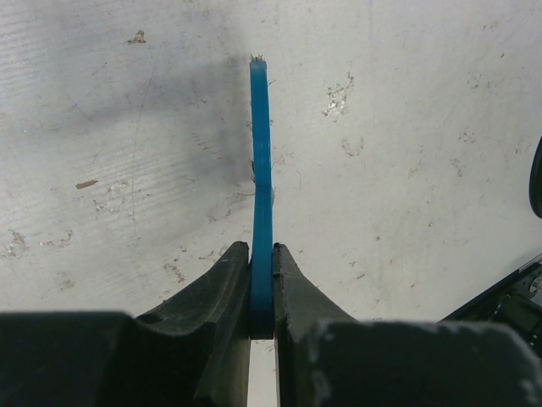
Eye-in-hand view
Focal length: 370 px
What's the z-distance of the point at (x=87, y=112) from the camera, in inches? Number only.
8.4
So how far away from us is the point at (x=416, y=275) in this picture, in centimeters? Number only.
43.6
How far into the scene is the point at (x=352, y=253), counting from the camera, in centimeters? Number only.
36.8
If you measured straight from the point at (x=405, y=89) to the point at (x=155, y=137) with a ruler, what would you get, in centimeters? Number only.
21.8
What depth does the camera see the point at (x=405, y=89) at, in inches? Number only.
12.6
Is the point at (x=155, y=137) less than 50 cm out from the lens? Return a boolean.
true
